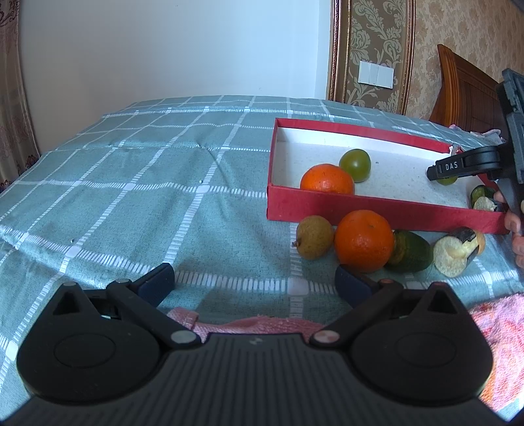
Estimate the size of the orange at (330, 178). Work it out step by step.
True span ~ 4.2 cm
Edges: (302, 175), (353, 181)
Apparent span = sqrt((353 - 302)**2 + (181 - 175)**2) = 51 px
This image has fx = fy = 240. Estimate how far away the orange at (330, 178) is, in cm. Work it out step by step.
Distance from the camera = focal length * true span / apparent span = 240 * 4.2 / 51 = 19.8 cm
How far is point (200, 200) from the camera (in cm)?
22.5
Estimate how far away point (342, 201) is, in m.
0.178
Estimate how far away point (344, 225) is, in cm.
15.5
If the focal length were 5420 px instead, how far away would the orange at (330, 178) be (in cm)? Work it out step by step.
Distance from the camera = focal length * true span / apparent span = 5420 * 4.2 / 51 = 446.4 cm
